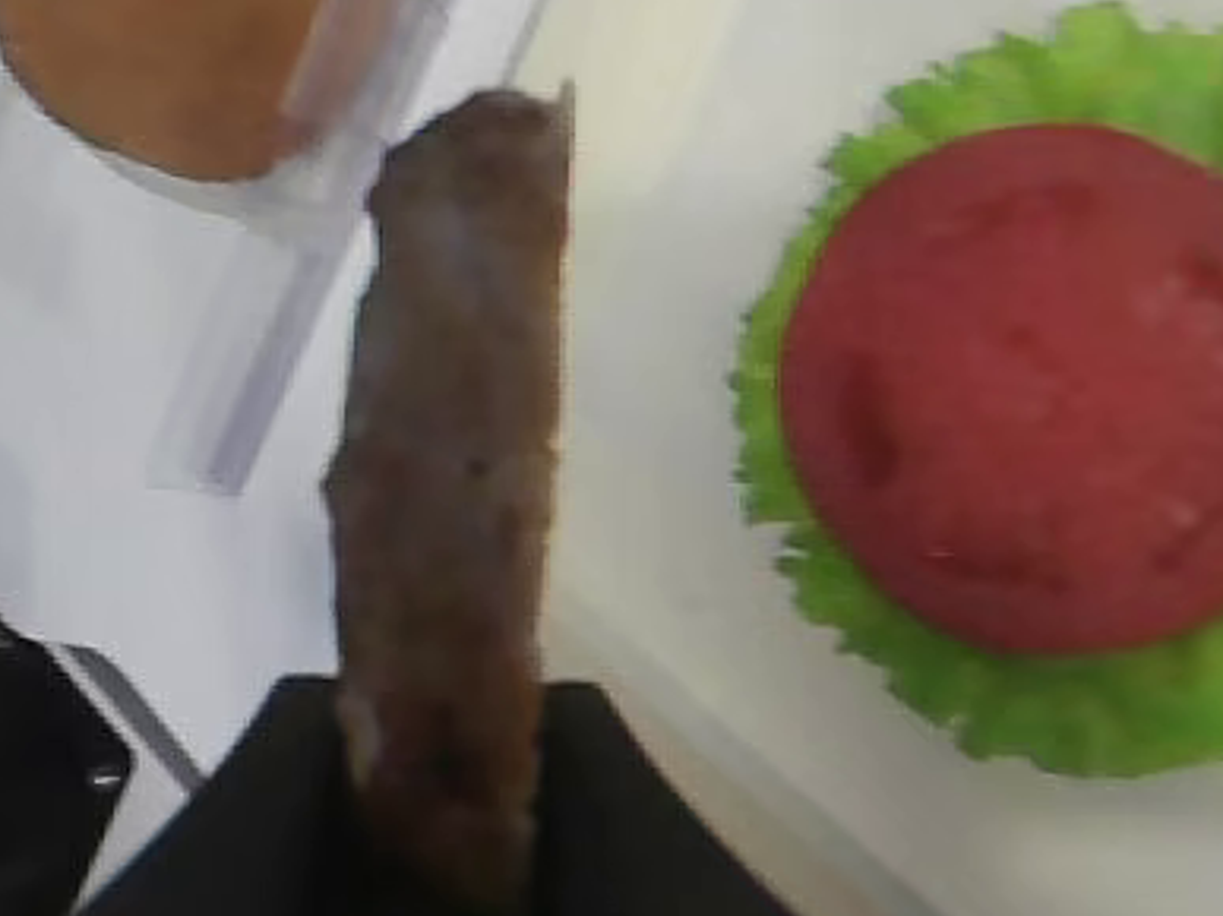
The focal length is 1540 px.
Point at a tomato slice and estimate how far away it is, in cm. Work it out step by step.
Pixel: (1063, 377)
Opposite edges: (1064, 127), (1064, 652)
Size in the image = 652 - 127 = 525 px
Actual size ≈ 8.0 cm
Distance = focal length × actual size / size in the image = 1540 × 8.0 / 525 = 23.5 cm
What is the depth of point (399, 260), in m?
0.102
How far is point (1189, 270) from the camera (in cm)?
22.5
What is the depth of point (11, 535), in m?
0.492
